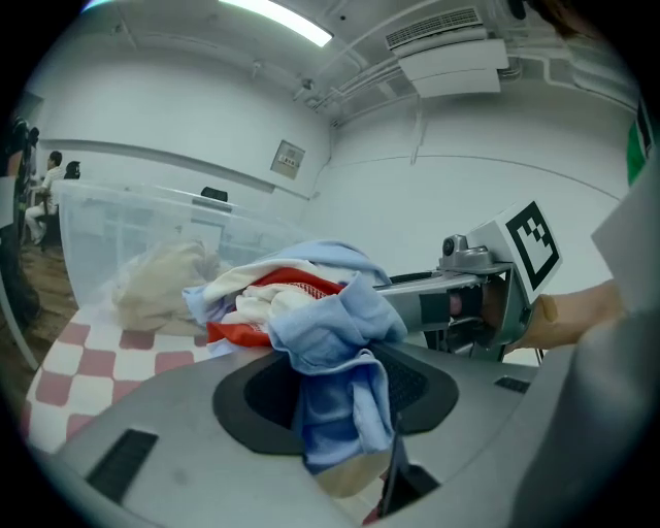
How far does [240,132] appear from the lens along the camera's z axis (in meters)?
1.736

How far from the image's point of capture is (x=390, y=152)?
5.300 feet

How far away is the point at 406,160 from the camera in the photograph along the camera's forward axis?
1.448 meters

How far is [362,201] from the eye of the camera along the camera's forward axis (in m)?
1.885

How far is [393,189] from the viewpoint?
156.5 centimetres

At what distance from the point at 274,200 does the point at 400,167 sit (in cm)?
205.0

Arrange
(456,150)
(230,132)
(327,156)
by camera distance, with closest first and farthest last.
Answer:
(456,150)
(230,132)
(327,156)

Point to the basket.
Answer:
(93, 221)

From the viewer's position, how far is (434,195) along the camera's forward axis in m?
1.221

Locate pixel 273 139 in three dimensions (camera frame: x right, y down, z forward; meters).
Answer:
(-0.957, -2.012, 2.042)

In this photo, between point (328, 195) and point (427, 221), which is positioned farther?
point (328, 195)

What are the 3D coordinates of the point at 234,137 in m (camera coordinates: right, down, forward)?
(-1.476, -1.899, 1.727)

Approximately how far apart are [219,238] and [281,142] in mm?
2506

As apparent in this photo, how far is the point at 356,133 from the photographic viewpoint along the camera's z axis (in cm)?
211.1

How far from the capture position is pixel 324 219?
96.26 inches

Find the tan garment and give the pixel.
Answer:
(160,284)

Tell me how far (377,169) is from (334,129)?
1650 millimetres

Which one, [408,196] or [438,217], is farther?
[408,196]

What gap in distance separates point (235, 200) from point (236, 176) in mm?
385
